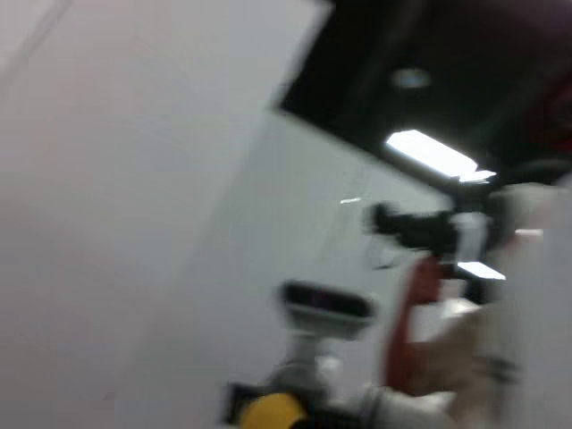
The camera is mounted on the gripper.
> Would you say the point at (x=231, y=282) sits under 2 ft away from the camera?
No.
> Distance from the point at (x=231, y=282) to the point at (x=509, y=113)?
I get 8 ft.
> Quick one: depth of the point at (x=509, y=113)?
Roughly 10 ft from the viewpoint.
> Calculate the distance from the point at (x=150, y=368) to the point at (x=256, y=285).
Just about 1 ft.
> If you measured straight from the point at (x=273, y=307) to the point at (x=379, y=110) with a ruler, what would you get?
I get 8 ft.
> Determine whether the point at (x=256, y=285) or the point at (x=379, y=110) is closer to the camera.
The nearer one is the point at (x=256, y=285).
> Looking at this photo, what's the depth of the point at (x=235, y=228)?
It's roughly 4 ft from the lens.
> Guess how far the point at (x=273, y=307) is from the lens.
The depth is 4 ft.
